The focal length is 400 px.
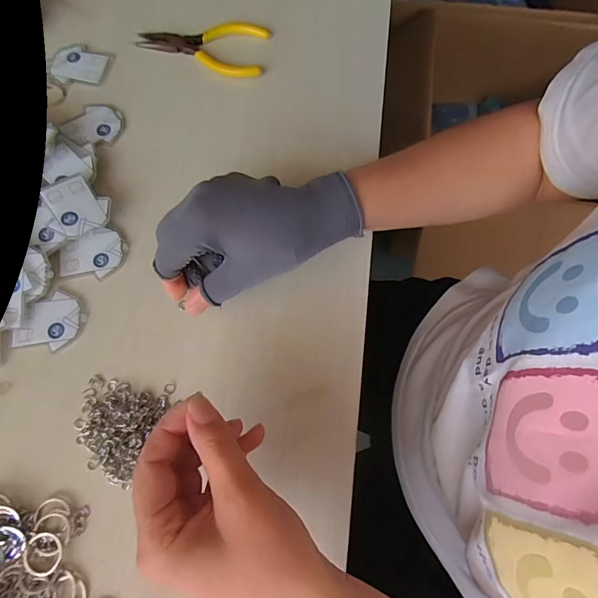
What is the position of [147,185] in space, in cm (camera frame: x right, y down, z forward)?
(-13.2, -9.9, 34.5)

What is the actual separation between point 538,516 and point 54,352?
0.321 meters

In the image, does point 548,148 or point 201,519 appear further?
point 548,148

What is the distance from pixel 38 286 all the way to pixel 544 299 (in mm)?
341

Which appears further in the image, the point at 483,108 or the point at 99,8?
the point at 483,108

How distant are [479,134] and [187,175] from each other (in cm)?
24.0

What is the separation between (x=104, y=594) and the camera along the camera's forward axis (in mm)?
254

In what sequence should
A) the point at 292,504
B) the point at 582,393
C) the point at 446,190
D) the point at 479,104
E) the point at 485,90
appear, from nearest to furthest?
the point at 582,393
the point at 292,504
the point at 446,190
the point at 485,90
the point at 479,104

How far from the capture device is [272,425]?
283 millimetres

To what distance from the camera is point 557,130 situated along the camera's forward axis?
276 mm

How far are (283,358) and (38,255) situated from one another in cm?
20.5

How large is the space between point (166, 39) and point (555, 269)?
40.2 cm

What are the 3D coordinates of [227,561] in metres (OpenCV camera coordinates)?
(-0.032, 0.117, 0.176)

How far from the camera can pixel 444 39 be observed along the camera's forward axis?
94.7 cm

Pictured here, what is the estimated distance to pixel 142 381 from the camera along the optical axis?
0.293 meters

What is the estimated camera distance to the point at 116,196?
1.114 ft

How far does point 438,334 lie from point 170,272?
0.891 ft

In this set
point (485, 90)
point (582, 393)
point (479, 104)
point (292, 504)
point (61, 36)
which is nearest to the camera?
point (582, 393)

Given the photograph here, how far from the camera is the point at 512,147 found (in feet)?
0.971

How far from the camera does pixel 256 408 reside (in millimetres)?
289

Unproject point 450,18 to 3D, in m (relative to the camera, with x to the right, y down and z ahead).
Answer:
(0.357, -0.658, 0.930)

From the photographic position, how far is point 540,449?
18.5 centimetres
